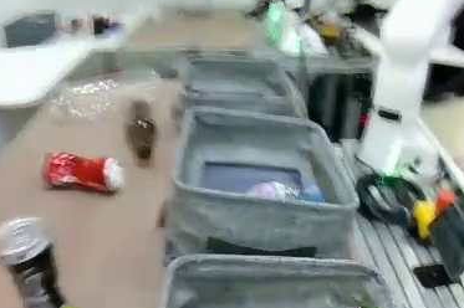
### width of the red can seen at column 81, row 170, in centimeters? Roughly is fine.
5 cm.

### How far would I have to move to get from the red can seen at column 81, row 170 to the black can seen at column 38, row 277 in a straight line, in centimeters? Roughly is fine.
31 cm.

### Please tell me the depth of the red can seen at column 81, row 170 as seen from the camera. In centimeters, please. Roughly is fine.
67 cm.

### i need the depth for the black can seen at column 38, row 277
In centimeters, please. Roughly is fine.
39 cm.

